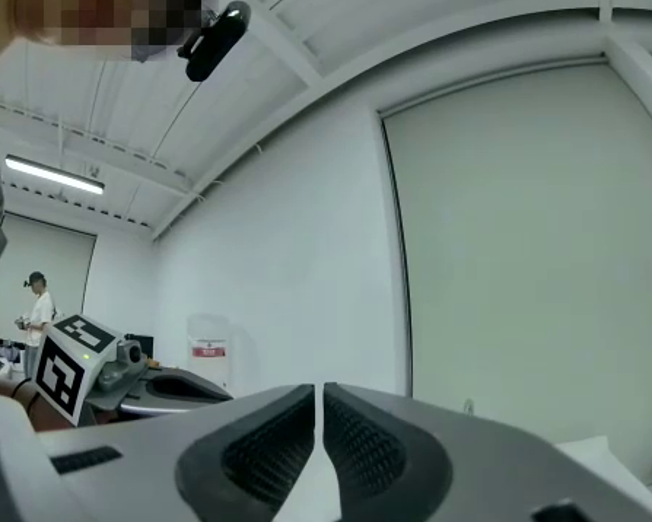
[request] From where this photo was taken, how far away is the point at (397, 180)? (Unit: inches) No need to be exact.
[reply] 44 inches
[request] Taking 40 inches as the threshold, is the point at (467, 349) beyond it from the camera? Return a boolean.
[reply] False
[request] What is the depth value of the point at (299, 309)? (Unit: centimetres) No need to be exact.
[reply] 110 centimetres
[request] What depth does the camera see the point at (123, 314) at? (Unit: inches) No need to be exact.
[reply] 104 inches
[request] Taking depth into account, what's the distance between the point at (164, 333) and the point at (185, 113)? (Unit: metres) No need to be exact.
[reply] 2.51 metres
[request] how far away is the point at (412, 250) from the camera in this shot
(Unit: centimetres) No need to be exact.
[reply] 100 centimetres
